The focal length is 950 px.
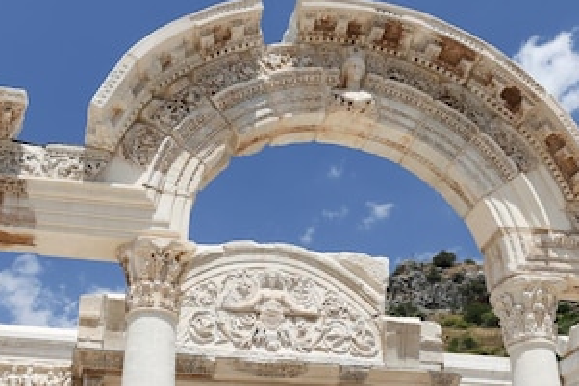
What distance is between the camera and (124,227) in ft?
26.3

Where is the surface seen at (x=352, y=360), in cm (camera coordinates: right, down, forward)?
(73, 192, 1082)

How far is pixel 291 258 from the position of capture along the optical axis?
11.2 metres

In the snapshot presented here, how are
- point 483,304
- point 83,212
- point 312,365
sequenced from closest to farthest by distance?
point 83,212 < point 312,365 < point 483,304

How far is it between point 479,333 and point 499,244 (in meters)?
44.9

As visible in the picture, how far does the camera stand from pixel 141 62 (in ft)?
27.1

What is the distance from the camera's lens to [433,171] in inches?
366

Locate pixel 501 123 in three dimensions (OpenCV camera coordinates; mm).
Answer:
(2055, -668, 9311)

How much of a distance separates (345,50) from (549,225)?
8.36 feet

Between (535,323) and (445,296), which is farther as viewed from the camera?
(445,296)

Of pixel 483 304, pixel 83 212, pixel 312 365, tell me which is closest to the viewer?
pixel 83 212

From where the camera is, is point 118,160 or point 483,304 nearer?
point 118,160

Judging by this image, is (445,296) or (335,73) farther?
(445,296)

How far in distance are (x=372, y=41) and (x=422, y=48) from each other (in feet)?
1.62

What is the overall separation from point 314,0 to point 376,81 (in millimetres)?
959

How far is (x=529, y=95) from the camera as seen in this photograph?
29.9ft

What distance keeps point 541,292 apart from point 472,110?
1950 mm

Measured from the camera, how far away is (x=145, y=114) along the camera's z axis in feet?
27.9

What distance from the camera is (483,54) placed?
9.15m

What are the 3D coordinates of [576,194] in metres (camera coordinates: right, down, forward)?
(2.71, 0.02, 9.02)

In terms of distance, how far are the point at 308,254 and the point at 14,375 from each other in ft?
11.8

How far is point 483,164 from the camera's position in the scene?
9.10 metres

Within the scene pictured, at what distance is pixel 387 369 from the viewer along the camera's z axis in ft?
34.7
